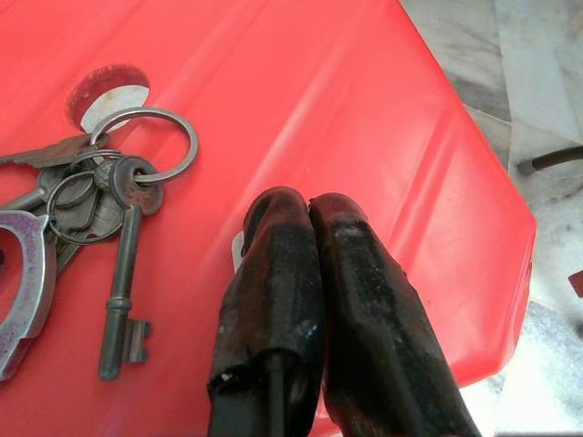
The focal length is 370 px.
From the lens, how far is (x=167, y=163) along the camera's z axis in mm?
127

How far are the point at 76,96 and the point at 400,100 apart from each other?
12.7 centimetres

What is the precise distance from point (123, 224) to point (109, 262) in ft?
0.047

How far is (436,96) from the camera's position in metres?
0.152

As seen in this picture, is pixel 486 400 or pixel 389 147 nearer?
pixel 389 147

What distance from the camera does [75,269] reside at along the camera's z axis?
0.109 meters

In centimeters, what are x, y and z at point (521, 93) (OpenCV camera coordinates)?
(45.4, -22.8, 71.0)

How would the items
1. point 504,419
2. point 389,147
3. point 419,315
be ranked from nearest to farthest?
point 419,315 < point 389,147 < point 504,419

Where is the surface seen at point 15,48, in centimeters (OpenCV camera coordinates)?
(-10.4, -6.1, 14.0)

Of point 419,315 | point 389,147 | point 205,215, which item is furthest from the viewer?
point 389,147

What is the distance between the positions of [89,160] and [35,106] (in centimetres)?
4.1

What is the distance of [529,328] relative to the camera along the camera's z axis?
53.0 cm

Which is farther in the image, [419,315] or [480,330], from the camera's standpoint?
[480,330]

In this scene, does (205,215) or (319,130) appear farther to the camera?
(319,130)

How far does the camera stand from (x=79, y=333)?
101 mm

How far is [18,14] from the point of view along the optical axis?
0.146 meters

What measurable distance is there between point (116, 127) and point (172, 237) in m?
0.048

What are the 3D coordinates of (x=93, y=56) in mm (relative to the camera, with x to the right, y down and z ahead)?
(-76, -60, 143)

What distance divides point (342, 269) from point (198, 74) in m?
0.111

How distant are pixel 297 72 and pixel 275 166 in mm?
41

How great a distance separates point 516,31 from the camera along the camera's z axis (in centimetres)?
77.2

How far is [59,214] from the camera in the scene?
0.109 metres

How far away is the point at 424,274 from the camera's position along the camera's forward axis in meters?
0.125
